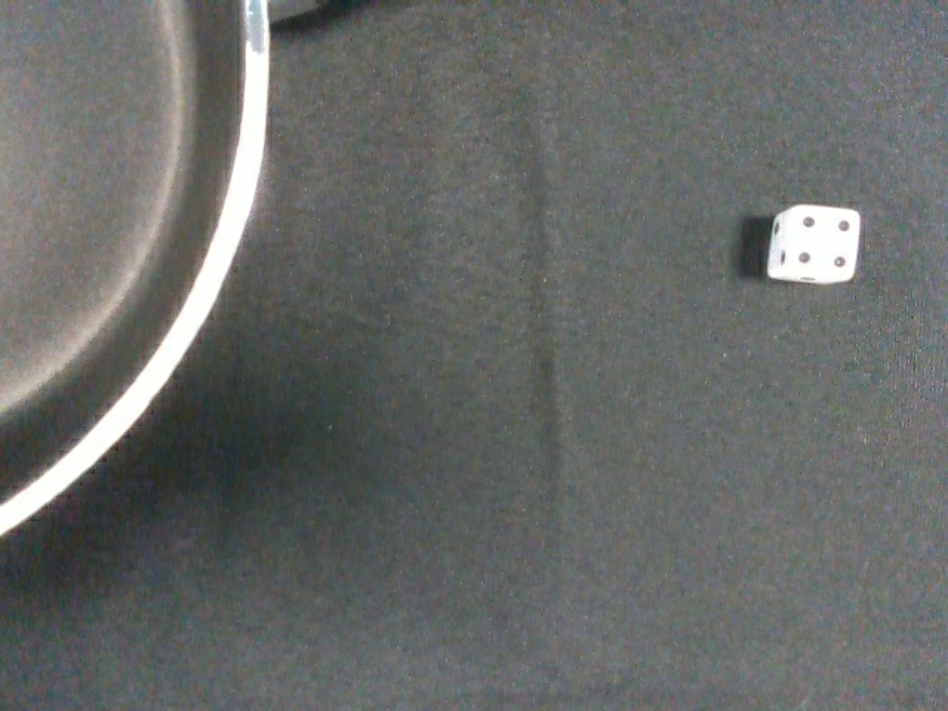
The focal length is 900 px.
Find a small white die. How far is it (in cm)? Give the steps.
Pixel: (813, 243)
Edge pixels: (810, 283), (816, 205)
Size in the image = √((816 − 810)² + (283 − 205)²) = 78 px
Physical size ≈ 1.9 cm
Depth = focal length × physical size ÷ size in the image = 900 × 1.9 ÷ 78 = 21.9 cm
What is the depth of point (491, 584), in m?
0.229
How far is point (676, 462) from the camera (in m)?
0.229
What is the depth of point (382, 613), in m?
0.230
